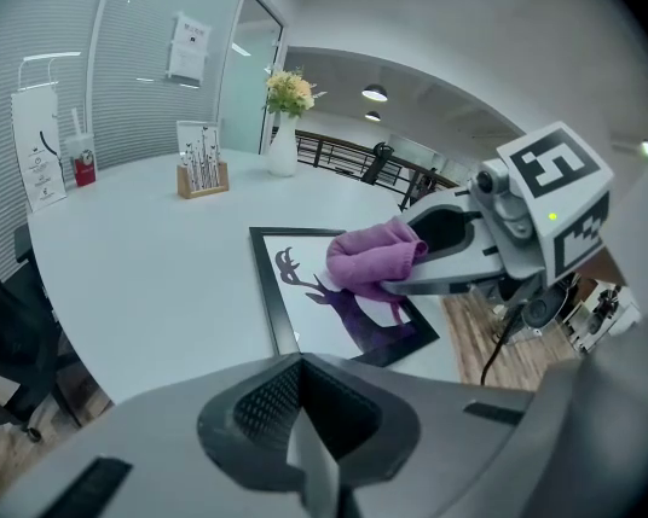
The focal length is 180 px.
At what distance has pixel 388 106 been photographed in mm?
3700

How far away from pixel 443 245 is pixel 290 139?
0.553m

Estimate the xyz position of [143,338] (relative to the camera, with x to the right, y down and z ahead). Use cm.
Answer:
(-12.9, 5.9, 8.8)

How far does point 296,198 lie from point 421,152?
5546 mm

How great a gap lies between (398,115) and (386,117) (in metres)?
0.313

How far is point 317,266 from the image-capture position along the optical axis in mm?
207

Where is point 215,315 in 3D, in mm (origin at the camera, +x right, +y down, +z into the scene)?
(-86, 46, 127)

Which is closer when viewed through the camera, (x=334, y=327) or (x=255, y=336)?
(x=255, y=336)

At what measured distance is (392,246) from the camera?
141mm

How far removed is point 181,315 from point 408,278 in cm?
18.5

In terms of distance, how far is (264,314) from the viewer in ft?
0.467

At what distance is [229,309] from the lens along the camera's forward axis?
136mm

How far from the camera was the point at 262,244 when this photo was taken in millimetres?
210

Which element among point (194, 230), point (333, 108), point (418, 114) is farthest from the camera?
point (333, 108)

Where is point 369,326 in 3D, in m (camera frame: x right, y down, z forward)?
(0.041, 0.060, 0.157)

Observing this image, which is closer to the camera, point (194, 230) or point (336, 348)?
point (336, 348)

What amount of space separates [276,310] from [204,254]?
0.113 metres

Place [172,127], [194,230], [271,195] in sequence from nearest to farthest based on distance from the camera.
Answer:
1. [194,230]
2. [271,195]
3. [172,127]

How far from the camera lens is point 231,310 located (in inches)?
5.33

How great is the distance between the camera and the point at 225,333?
11.8 centimetres

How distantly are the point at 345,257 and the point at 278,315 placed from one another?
7.7cm

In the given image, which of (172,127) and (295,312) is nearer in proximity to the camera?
(295,312)

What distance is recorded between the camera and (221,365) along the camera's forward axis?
0.099m
